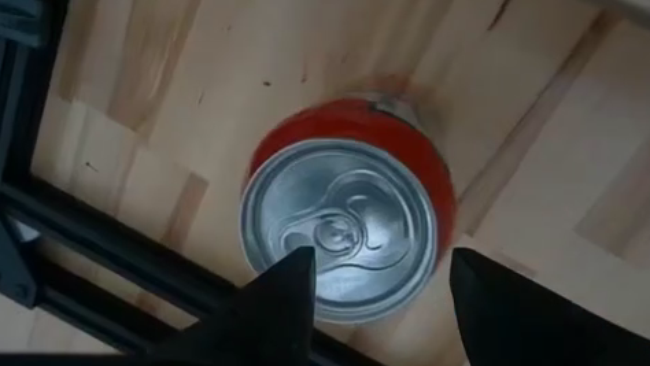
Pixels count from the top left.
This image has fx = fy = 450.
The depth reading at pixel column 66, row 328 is 327 mm.
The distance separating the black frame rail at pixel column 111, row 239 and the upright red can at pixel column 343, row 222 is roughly 200 mm.
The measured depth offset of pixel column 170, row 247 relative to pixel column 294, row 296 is 207 mm.
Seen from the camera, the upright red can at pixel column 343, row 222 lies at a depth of 130 mm.
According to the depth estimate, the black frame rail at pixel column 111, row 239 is 275 mm from the camera.
